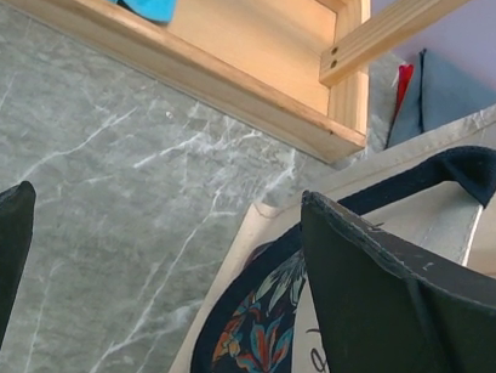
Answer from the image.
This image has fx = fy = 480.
Is the tool tip left of the canvas bag at (x=440, y=218)?

Yes.

distance camera the canvas bag at (x=440, y=218)

Approximately 215 mm.

